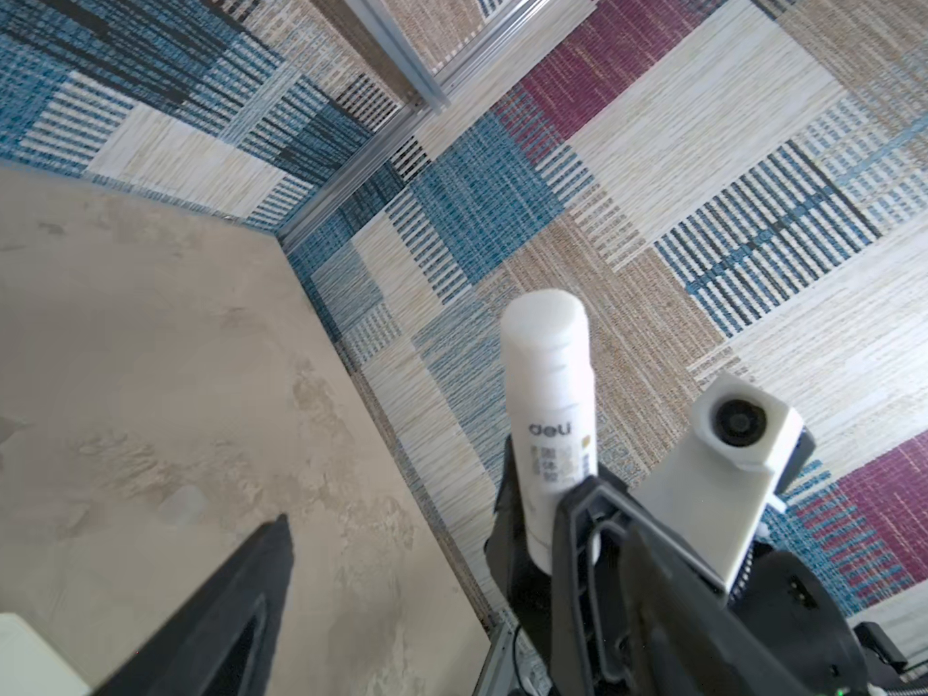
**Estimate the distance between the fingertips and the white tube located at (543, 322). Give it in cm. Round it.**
5

